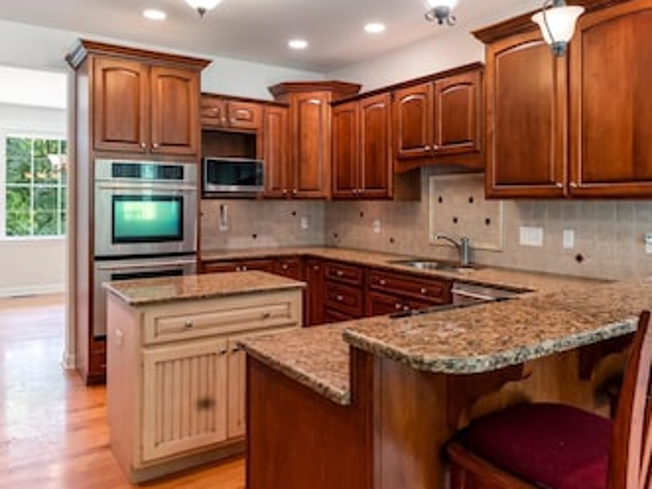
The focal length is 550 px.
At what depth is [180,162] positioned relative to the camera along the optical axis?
14.4 ft

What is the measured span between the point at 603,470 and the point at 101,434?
9.59 feet

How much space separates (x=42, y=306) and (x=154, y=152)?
3.85 metres

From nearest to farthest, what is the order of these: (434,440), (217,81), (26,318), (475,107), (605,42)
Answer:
1. (434,440)
2. (605,42)
3. (475,107)
4. (217,81)
5. (26,318)

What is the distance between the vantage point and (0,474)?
294 centimetres

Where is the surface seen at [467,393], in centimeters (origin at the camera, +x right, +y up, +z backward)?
(38, -38, -150)

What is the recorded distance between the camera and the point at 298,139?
518 centimetres

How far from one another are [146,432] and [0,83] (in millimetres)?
5818

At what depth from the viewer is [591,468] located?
1240 millimetres

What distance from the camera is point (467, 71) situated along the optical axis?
147 inches

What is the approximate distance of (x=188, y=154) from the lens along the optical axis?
4.40 metres

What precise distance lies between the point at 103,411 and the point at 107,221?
1.28 metres

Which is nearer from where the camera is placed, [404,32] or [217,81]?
[404,32]

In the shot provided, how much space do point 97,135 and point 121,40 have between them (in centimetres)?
115

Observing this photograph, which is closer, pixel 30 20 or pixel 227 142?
pixel 30 20

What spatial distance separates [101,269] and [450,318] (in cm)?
321

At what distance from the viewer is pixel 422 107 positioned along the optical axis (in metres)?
4.14

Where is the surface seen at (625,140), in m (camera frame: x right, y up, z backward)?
(1.53, 0.54, -2.71)

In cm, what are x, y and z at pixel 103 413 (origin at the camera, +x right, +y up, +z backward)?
(-141, -104, -369)

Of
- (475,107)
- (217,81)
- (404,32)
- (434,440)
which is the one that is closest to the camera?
(434,440)

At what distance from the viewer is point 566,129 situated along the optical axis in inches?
118

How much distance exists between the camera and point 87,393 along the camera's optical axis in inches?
160

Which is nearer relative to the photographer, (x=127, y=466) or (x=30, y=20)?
(x=127, y=466)
